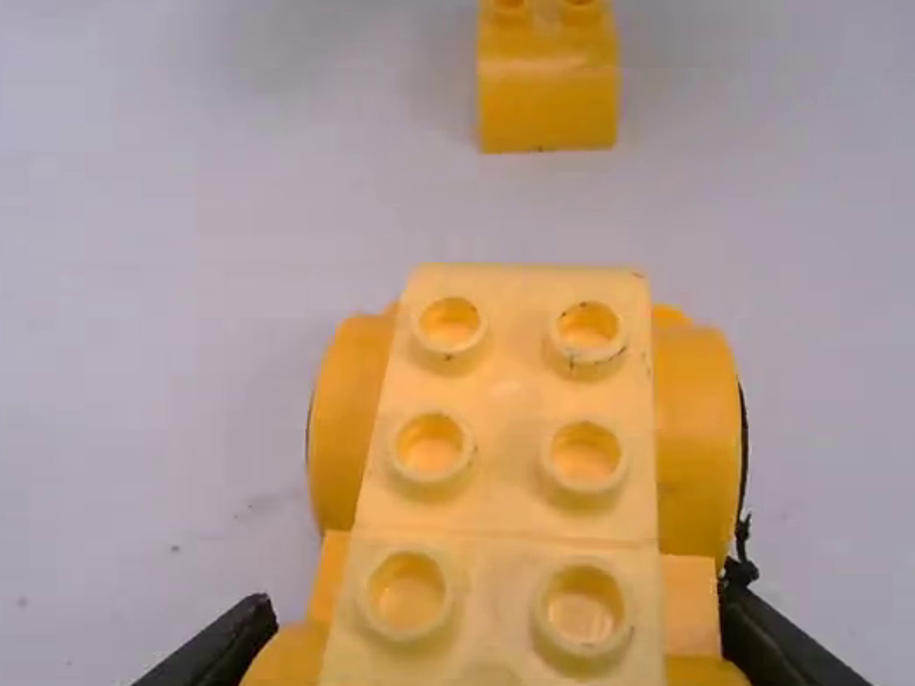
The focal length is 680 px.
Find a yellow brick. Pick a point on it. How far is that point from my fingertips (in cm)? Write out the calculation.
Where the fingertips would meet: at (492, 626), depth ≈ 9.5 cm
Yellow brick: at (549, 65), depth ≈ 14.9 cm
Ahead = object depth - fingertip depth = 14.9 - 9.5 = 5.4 cm
Right of the fingertips ≈ 1.3 cm
Down from the fingertips ≈ -10.4 cm
Total distance = √(ahead² + right² + down²) = √(5.4² + 1.3² + (-10.4)²) = 11.8 cm
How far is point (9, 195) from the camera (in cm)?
16.0
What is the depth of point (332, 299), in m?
0.139
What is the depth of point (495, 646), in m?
0.065
